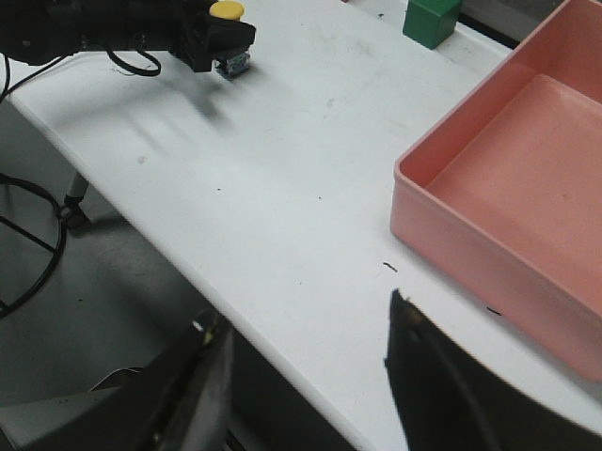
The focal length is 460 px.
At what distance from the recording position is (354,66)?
0.579 meters

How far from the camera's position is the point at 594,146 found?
19.82 inches

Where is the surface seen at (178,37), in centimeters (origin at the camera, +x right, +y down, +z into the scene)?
(-13.0, -19.3, 50.6)

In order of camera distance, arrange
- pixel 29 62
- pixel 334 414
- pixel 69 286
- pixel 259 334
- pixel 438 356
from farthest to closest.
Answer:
pixel 69 286 > pixel 29 62 > pixel 259 334 > pixel 334 414 > pixel 438 356

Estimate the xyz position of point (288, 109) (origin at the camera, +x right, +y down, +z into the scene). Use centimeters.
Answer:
(-1.2, -12.3, 54.3)

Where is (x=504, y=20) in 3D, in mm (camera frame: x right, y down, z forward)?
(253, -238, 572)

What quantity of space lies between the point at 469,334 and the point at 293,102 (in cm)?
31.8

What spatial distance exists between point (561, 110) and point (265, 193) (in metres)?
0.348

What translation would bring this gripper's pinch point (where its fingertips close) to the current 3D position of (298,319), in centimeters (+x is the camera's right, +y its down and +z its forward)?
(-0.3, 6.2, 29.7)

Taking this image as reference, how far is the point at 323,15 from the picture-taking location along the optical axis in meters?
0.629

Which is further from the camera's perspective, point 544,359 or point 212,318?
point 544,359

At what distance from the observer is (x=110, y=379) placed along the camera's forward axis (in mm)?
963

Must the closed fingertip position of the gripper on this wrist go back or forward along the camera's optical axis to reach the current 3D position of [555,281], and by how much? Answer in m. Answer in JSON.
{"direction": "forward", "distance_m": 0.207}

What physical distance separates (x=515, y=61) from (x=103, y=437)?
48.8 centimetres

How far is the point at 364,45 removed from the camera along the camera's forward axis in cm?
59.7

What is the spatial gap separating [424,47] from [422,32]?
0.020m

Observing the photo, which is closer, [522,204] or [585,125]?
[522,204]

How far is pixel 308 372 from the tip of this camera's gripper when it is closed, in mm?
292

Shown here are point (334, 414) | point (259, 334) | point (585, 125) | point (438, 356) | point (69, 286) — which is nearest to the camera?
point (438, 356)

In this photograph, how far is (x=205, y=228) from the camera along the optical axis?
462mm

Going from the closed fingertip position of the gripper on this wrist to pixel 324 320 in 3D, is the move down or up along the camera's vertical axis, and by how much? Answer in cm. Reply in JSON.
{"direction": "down", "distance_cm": 6.3}

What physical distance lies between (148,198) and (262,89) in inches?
7.58

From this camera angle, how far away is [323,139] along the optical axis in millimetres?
521

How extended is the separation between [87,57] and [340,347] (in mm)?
471

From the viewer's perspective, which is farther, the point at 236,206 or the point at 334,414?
the point at 236,206

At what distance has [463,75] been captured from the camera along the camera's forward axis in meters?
0.566

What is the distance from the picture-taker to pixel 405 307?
107 millimetres
